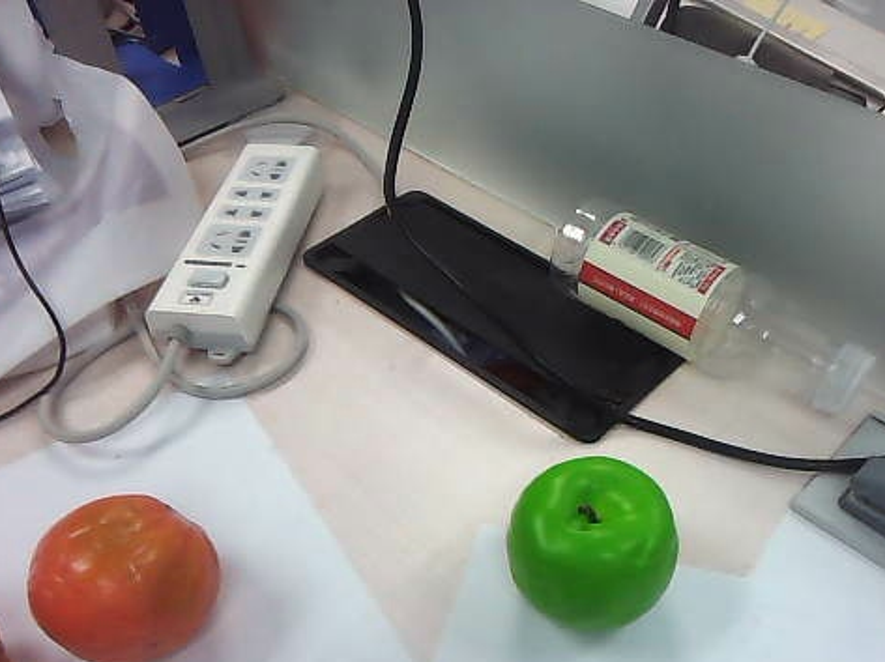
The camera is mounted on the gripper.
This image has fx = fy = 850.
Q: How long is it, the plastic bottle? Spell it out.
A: Twenty-one centimetres.
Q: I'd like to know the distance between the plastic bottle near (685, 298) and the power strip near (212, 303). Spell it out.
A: Twenty-eight centimetres.
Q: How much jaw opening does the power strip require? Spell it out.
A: Six centimetres.
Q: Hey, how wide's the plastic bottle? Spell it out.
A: Six centimetres.
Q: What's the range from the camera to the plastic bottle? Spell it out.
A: Fifty centimetres.
